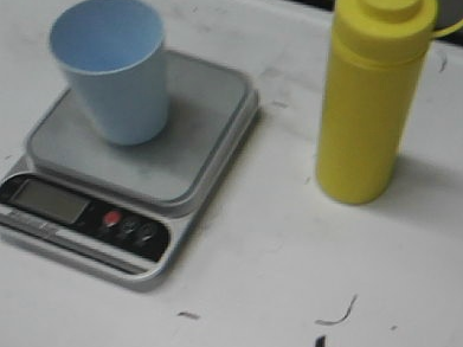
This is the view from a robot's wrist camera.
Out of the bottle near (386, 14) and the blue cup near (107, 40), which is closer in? The bottle is in front.
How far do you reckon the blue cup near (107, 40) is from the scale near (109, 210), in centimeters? Estimated: 12.2 centimeters.
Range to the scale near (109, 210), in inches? It's roughly 17.2 inches from the lens.
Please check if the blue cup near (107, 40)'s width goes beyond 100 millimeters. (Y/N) N
